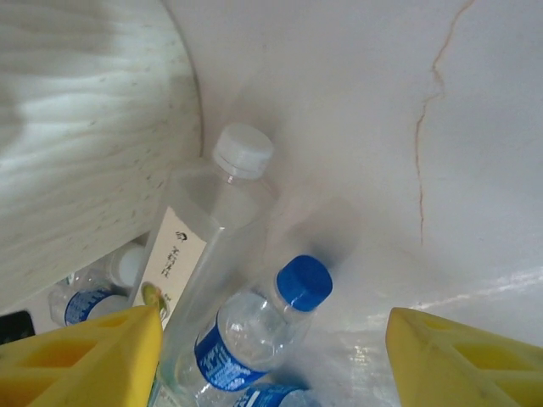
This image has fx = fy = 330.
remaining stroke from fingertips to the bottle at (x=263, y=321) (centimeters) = 7.8
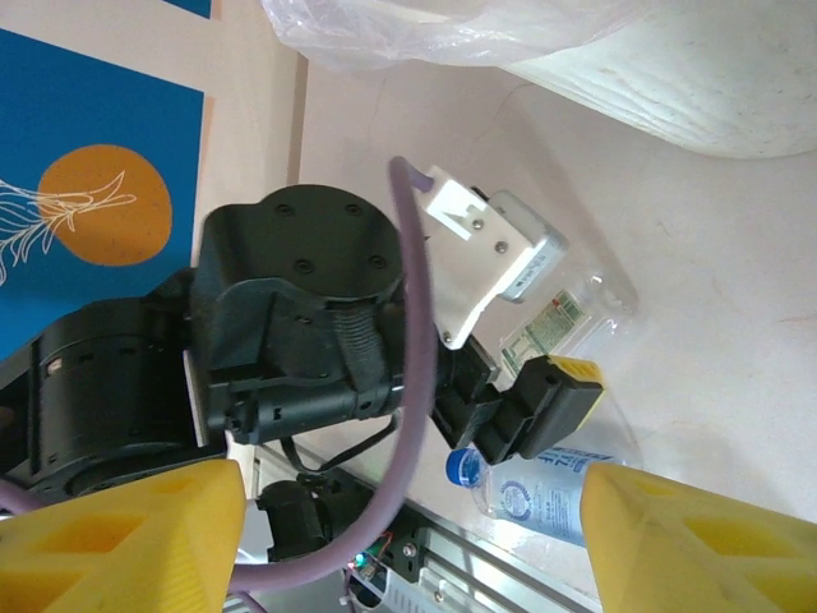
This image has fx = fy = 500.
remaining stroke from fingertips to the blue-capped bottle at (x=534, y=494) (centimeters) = 18.4
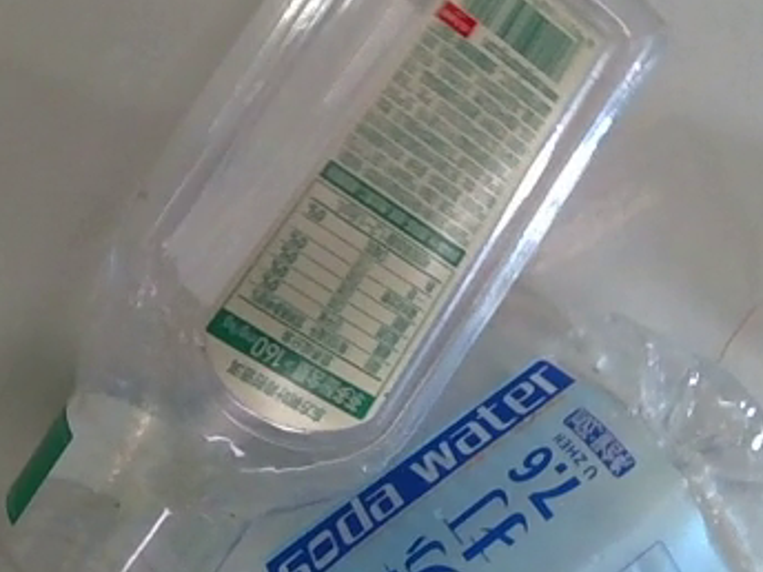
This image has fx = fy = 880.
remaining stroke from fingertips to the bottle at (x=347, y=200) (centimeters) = 4.7
